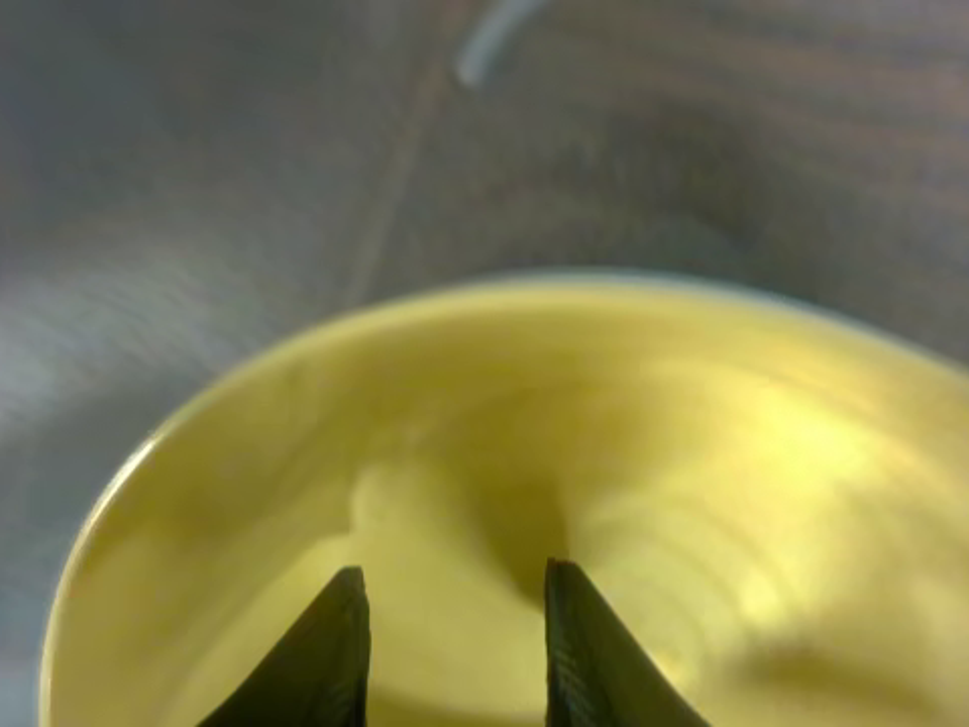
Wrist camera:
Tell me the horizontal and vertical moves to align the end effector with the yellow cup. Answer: It needs 5.5 centimeters right and 1.2 centimeters up.
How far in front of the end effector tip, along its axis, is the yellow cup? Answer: The yellow cup is 0.8 centimeters ahead.
